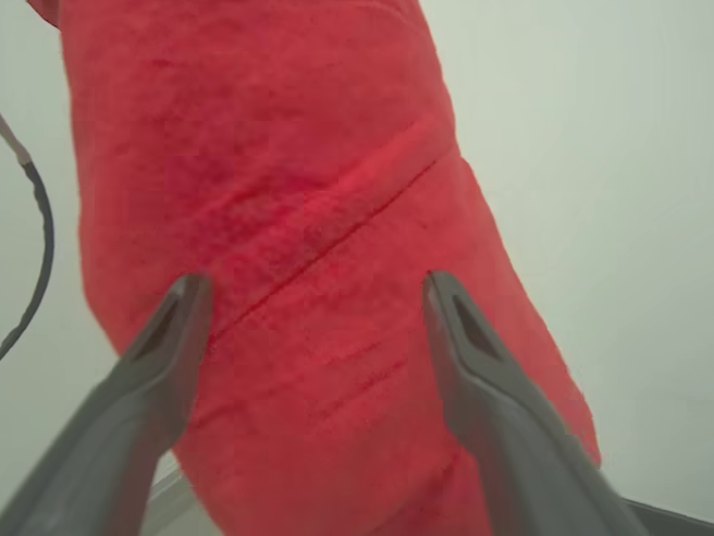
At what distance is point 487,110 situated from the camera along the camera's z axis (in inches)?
23.47

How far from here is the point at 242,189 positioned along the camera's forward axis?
0.363ft

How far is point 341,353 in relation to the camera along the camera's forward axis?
11.1cm

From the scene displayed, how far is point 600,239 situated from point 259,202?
1.777ft

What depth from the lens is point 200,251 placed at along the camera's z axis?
0.362ft

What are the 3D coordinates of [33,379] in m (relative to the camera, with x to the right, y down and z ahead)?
(-0.402, 0.138, 0.644)

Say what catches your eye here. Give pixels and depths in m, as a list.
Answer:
- hanging fabric [306, 277]: 0.111 m

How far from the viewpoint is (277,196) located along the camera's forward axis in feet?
0.366

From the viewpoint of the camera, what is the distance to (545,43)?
1.761 ft

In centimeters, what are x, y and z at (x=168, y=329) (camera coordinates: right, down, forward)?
(-3.1, 1.0, 8.7)

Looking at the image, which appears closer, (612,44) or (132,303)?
(132,303)

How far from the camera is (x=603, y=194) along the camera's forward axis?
0.556 metres

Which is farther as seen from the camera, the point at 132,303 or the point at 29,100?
the point at 29,100

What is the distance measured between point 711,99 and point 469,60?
23.4cm

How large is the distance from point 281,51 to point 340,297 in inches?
2.14

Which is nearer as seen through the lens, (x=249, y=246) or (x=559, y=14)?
(x=249, y=246)

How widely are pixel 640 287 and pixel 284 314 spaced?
554 mm

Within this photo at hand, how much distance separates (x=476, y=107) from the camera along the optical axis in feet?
1.977
